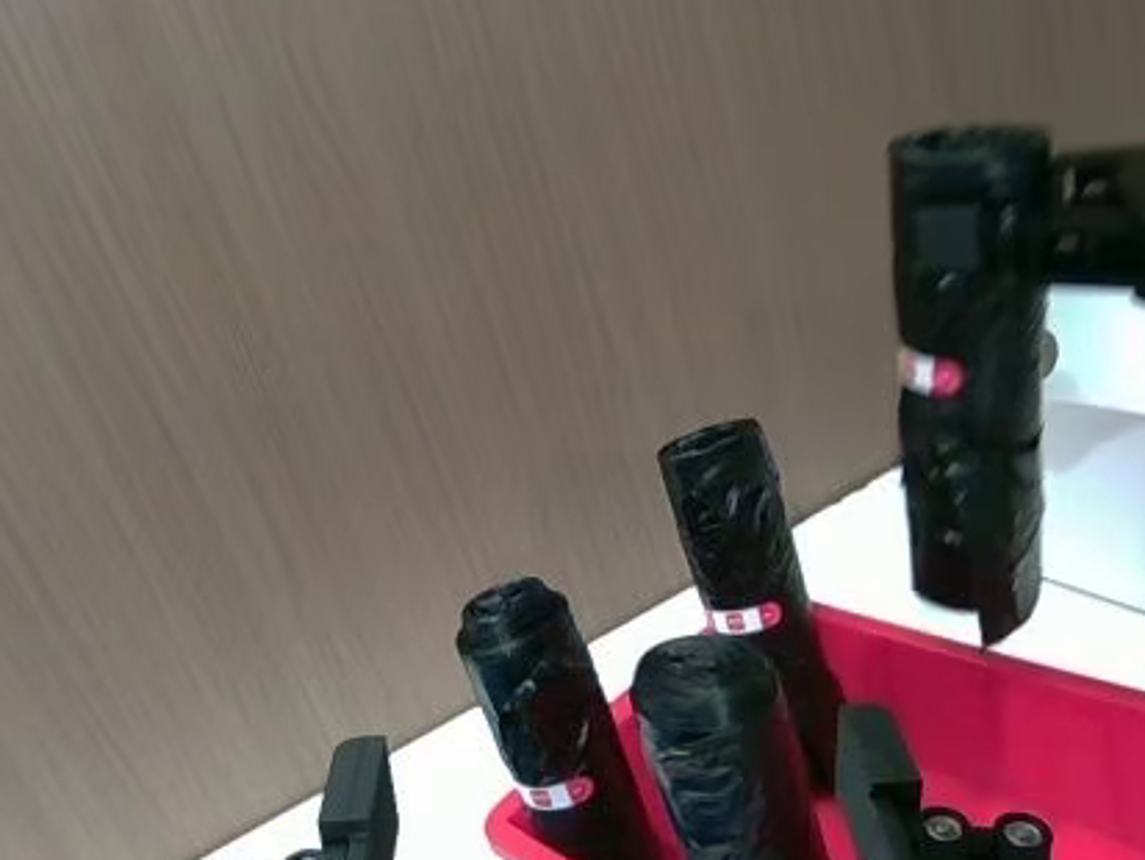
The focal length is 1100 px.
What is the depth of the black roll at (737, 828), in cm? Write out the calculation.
Physical span: about 3.7 cm
Endpoints: (683, 847), (809, 804)
Span in the image = sqrt((809 - 683)^2 + (847 - 804)^2) = 133 px
Distance from the camera = focal length * physical span / span in the image = 1100 * 3.7 / 133 = 30.6 cm
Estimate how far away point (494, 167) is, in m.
0.571
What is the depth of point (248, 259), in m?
0.524
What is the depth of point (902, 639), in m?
0.438
